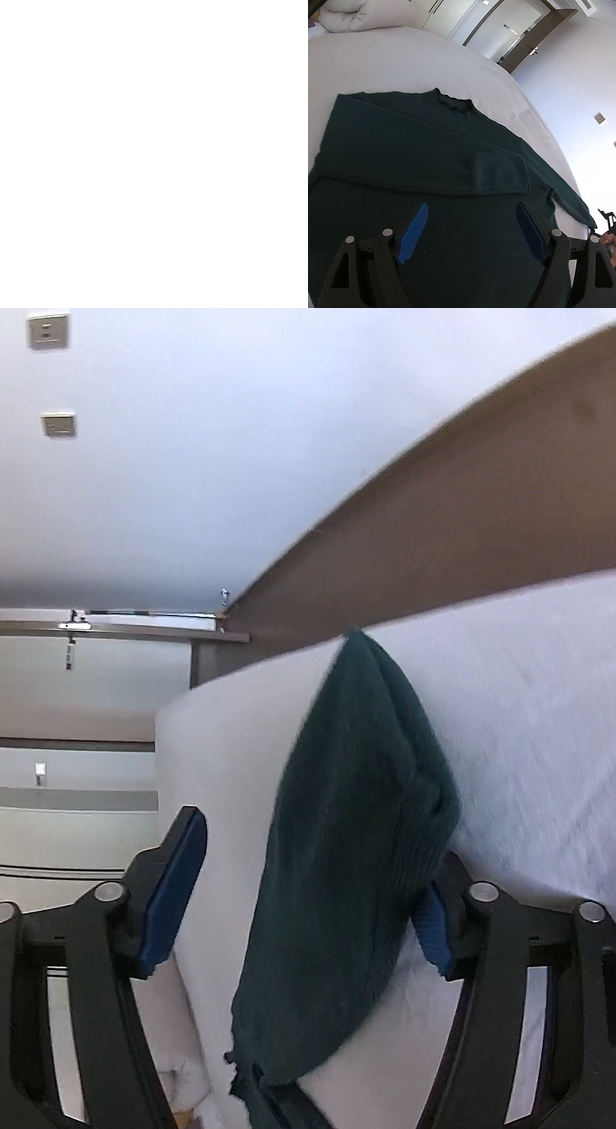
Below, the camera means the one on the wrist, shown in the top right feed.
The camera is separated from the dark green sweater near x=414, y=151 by 18.2 cm.
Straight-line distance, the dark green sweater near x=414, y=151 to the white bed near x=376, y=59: 34.4 cm.
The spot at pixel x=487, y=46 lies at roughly 238.1 cm from the camera.
